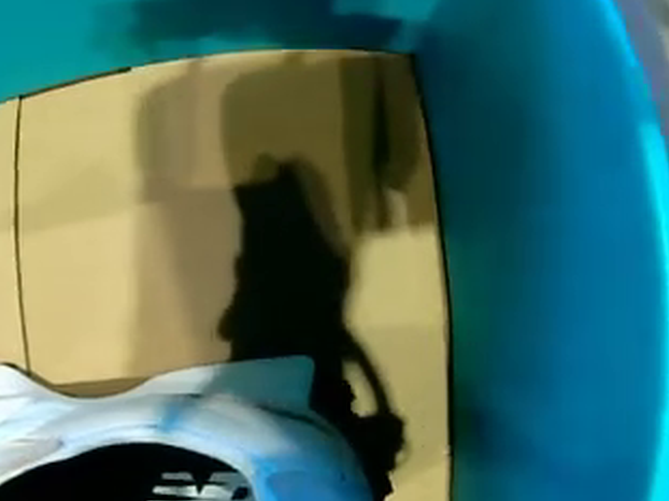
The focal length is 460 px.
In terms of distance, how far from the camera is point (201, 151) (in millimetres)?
211

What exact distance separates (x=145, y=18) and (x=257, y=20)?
0.052m

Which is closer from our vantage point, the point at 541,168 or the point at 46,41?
the point at 541,168

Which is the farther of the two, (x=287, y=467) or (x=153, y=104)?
(x=153, y=104)

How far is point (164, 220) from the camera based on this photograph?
0.205m

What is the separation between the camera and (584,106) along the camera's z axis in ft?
0.347

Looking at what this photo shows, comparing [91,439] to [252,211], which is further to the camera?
[252,211]

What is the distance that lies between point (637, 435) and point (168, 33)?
0.782ft

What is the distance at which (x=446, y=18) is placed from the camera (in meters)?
0.183

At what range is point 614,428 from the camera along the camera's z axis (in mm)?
96

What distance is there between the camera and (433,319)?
8.42 inches

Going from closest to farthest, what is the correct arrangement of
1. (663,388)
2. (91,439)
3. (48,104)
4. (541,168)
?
(663,388) → (91,439) → (541,168) → (48,104)

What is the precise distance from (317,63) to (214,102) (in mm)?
56

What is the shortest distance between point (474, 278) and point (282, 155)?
10.4cm

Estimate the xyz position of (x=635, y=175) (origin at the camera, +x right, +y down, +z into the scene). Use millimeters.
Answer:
(71, -22, 90)

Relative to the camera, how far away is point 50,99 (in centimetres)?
20.5

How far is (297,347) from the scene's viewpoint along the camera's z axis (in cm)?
20.4

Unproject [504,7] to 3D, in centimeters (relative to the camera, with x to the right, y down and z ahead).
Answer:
(6.0, -8.7, 13.4)

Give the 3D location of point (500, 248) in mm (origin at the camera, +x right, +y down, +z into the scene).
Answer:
(62, -3, 163)

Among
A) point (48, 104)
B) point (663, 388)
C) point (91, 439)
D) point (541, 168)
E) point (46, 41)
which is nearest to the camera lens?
point (663, 388)

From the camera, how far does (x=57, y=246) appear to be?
196 millimetres

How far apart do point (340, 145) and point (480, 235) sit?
0.082 metres
